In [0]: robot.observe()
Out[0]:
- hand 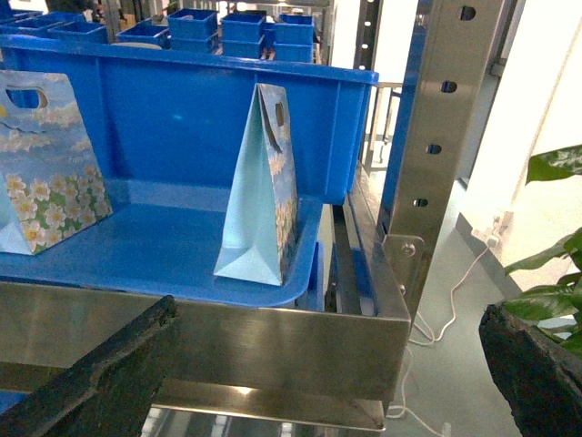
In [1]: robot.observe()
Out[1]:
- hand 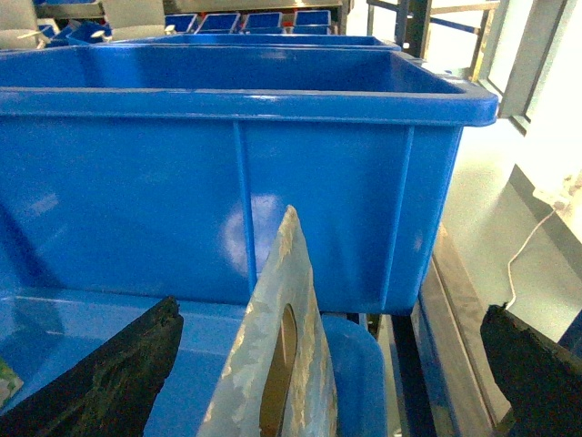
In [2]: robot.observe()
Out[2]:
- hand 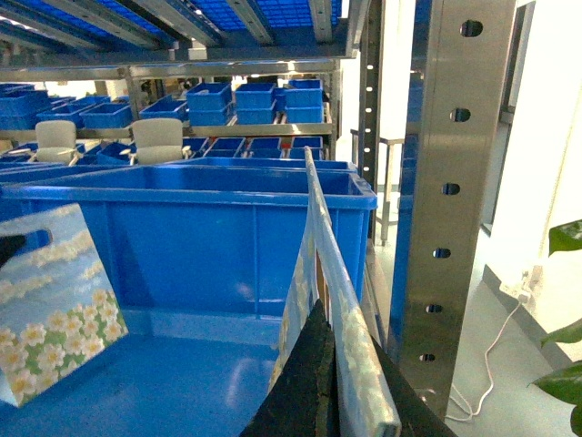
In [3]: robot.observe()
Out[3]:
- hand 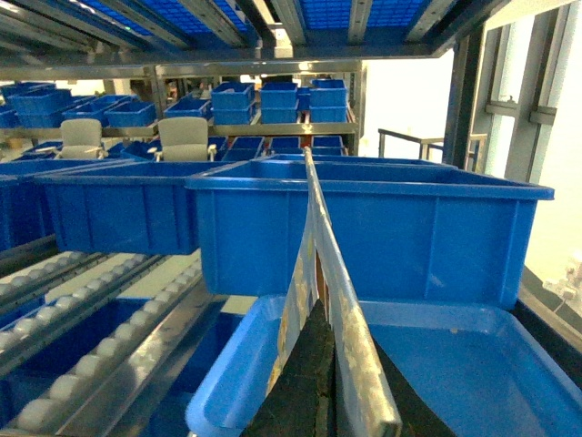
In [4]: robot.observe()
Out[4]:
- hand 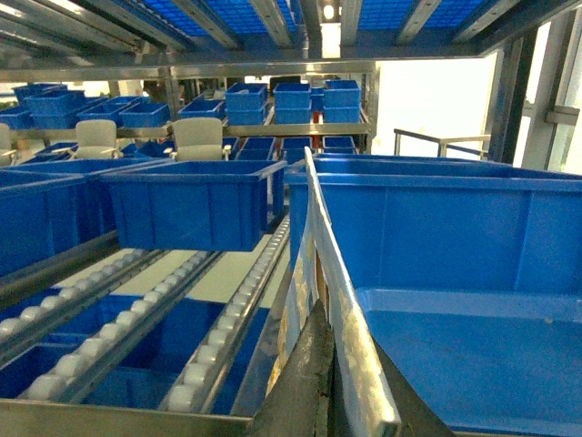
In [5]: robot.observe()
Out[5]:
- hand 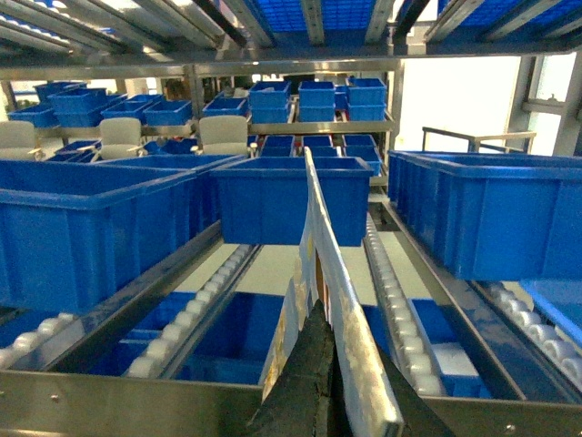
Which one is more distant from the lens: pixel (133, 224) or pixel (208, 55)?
pixel (208, 55)
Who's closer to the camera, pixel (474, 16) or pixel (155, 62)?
pixel (474, 16)
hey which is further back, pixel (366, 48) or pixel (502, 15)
pixel (366, 48)
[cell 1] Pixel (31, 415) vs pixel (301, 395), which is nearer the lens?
pixel (31, 415)
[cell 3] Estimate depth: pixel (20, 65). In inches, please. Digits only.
41.3
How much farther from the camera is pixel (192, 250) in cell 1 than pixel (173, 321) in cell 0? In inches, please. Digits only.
6.5
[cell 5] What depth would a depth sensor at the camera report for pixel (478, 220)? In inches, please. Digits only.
20.9
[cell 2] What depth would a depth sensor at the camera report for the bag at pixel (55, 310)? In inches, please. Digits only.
13.9
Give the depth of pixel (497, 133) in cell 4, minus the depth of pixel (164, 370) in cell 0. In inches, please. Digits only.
33.1
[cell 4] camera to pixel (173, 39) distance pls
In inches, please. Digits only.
36.3
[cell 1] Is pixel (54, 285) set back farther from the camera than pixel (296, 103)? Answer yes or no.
Yes
